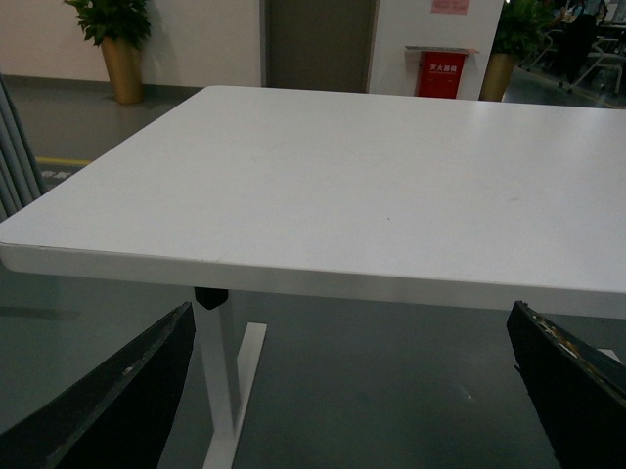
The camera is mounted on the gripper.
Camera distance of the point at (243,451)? 34.2 in or so.
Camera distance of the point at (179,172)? 17.4 in or so.
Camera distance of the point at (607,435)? 2.8 in or so.
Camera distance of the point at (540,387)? 3.5 in or so.
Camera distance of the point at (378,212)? 14.9 in or so.
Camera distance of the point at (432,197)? 16.3 in or so.
